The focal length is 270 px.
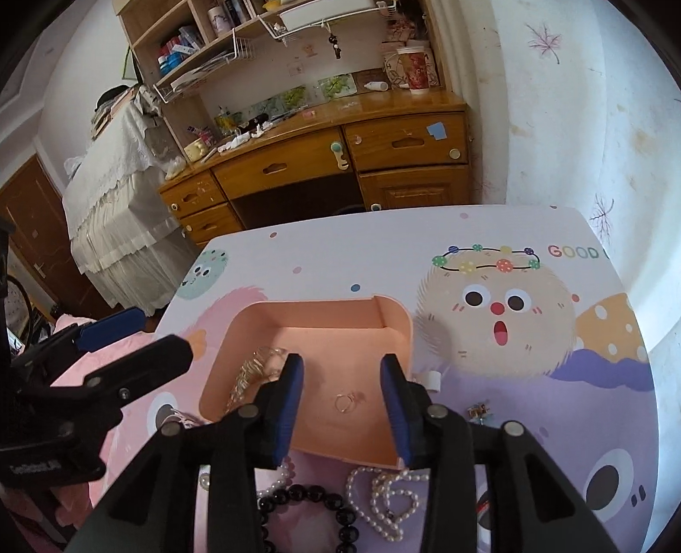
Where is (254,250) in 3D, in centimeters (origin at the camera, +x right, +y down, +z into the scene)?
(-13.8, -4.2, 41.0)

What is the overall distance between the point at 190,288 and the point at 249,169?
0.55 metres

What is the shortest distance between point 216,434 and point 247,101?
56.54 inches

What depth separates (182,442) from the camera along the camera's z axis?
5.7cm

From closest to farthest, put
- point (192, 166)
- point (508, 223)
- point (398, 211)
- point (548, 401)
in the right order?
point (548, 401), point (508, 223), point (398, 211), point (192, 166)

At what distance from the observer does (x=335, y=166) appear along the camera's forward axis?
2.436ft

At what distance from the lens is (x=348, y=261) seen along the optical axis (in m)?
0.33

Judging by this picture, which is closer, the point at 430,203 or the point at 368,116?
the point at 368,116

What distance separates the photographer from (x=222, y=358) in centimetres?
22.7

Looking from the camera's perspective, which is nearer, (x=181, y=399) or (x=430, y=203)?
(x=181, y=399)

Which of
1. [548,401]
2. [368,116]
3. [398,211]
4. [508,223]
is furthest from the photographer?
[368,116]

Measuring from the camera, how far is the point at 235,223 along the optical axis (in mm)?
986

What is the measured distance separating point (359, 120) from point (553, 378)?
27.40 inches

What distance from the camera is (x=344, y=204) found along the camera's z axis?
99.9 cm

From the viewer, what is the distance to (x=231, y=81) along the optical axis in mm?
977

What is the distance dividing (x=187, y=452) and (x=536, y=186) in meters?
0.48

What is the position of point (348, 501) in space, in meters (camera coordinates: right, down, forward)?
(0.006, 0.167, 0.144)

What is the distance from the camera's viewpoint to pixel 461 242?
0.964 feet

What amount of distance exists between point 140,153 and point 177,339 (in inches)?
51.69

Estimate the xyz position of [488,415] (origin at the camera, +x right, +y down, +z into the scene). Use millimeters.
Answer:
(116, 107, 162)

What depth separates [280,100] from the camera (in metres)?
1.06

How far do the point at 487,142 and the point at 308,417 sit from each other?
606 millimetres
